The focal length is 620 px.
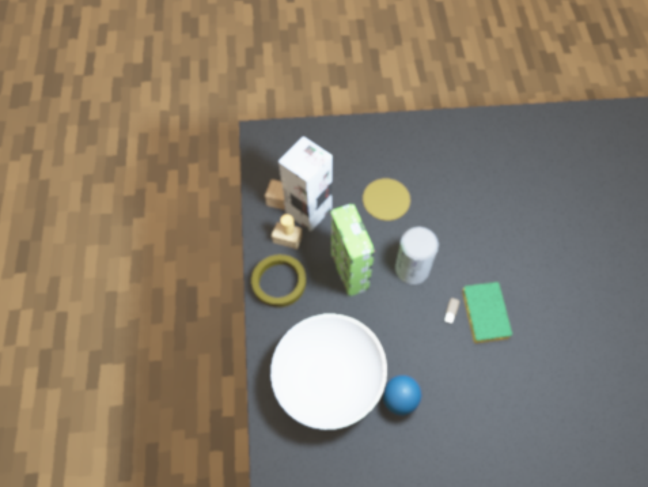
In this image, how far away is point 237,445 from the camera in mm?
1679

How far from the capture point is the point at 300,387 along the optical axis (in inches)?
43.81

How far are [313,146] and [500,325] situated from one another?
1.564 feet

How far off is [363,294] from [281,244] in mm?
190

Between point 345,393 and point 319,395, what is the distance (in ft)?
0.148

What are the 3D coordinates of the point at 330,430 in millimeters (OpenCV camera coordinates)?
(13, 321, 1086)

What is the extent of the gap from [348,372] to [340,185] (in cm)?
39.1

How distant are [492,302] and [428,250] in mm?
175

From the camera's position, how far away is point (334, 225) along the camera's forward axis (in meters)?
1.082

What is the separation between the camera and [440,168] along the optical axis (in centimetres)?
131.5

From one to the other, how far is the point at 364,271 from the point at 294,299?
0.506 feet

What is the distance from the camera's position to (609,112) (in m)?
1.377

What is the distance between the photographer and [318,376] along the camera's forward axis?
44.21 inches

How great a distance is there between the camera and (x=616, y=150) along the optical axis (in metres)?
1.331

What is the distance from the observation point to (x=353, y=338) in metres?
1.127

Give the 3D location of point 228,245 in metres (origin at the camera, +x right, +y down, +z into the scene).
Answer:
(-0.285, 0.006, 1.930)

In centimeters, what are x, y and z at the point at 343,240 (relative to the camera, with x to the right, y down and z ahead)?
(3.3, -0.6, 105.3)

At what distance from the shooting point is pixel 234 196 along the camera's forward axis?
6.576 feet
